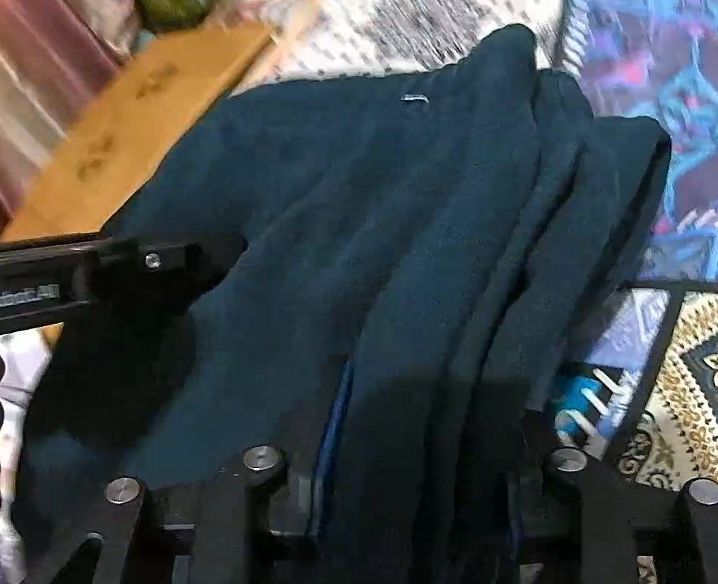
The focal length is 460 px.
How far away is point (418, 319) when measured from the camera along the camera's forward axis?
107 mm

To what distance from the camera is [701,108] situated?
0.216 m

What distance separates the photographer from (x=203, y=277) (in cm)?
15.9

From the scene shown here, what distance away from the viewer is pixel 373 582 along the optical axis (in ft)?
0.272

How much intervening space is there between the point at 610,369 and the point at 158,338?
16.5cm

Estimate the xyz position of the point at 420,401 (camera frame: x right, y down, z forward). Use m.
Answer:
(0.013, 0.024, 0.097)

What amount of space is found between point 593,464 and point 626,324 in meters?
0.106

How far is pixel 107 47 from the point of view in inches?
47.52

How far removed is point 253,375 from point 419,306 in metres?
0.058

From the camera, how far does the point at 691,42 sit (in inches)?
8.68

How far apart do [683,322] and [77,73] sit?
1620 millimetres

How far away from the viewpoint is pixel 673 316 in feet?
0.473

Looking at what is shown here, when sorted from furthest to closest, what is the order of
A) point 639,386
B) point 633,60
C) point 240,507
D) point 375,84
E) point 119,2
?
point 119,2 → point 633,60 → point 375,84 → point 639,386 → point 240,507

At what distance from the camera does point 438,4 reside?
322 mm

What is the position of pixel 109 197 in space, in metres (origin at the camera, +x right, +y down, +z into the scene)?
(-0.286, -0.102, 0.463)

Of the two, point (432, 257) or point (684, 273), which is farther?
point (684, 273)

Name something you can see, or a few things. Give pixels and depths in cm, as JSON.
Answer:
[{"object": "pants", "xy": [364, 228], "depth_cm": 13.6}]

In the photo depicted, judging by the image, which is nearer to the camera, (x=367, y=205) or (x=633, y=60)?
(x=367, y=205)
